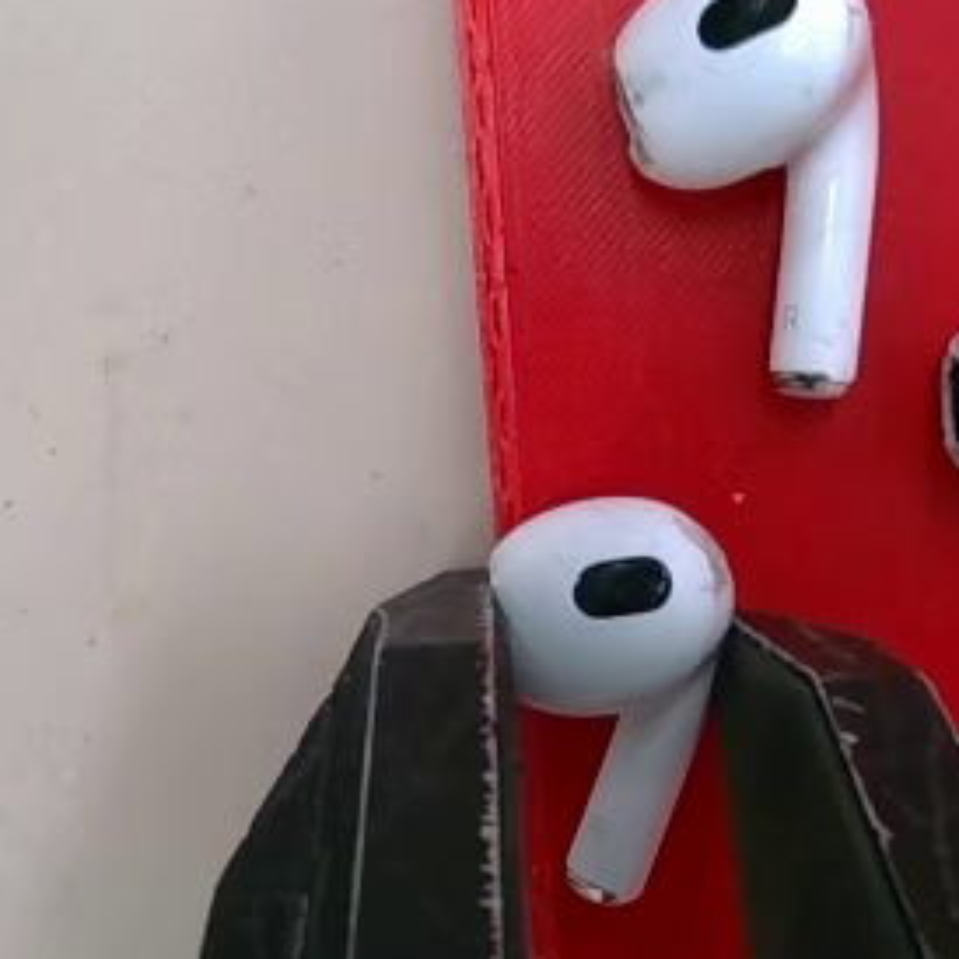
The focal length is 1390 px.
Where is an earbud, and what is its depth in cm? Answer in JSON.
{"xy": [747, 61], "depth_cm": 8.8}
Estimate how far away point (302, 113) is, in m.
0.10
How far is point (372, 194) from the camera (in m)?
0.10
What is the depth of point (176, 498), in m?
0.10
